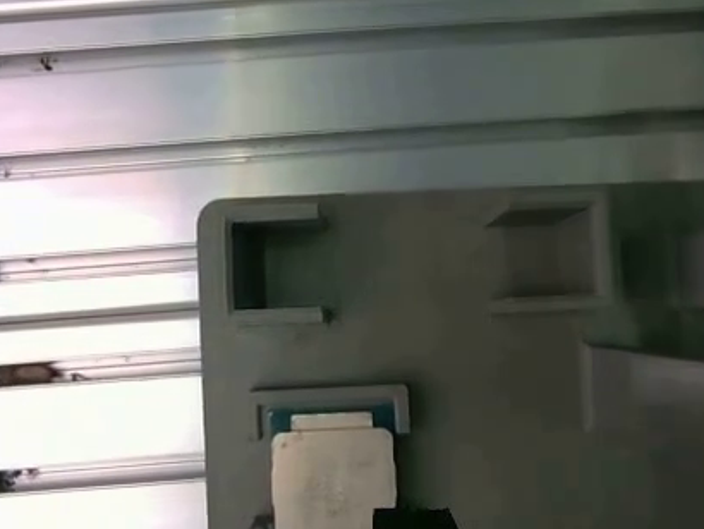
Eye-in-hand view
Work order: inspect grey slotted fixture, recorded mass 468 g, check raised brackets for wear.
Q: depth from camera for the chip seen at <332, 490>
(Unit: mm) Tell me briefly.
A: The depth at the chip seen at <332, 490> is 235 millimetres.
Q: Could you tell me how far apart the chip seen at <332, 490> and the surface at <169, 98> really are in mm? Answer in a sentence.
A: The distance from the chip seen at <332, 490> to the surface at <169, 98> is 159 millimetres.
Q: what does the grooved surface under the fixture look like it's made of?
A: bare metal, probably aluminum
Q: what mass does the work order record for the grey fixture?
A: 468 g
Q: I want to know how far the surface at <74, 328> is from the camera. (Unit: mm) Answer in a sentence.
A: The surface at <74, 328> has a depth from the camera of 261 millimetres.
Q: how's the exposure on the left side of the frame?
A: blown out by glare
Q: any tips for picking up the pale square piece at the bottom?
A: grip lightly by the edges
